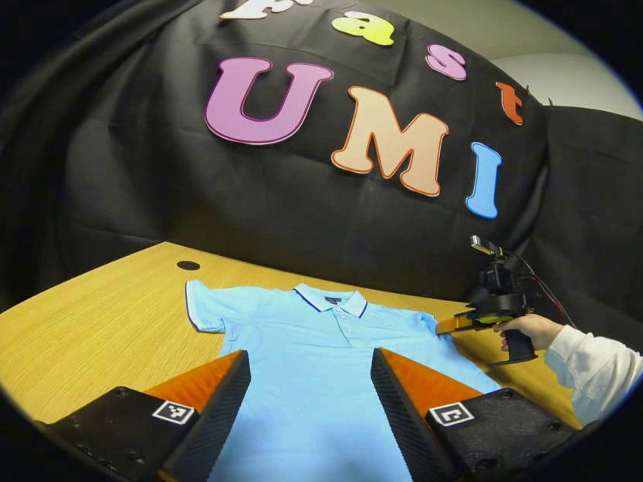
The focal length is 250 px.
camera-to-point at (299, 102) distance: 0.558 m
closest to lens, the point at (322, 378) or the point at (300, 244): The point at (322, 378)
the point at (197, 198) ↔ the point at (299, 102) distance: 0.395 m
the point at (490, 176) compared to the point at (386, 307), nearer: The point at (386, 307)
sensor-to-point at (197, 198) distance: 0.579 m
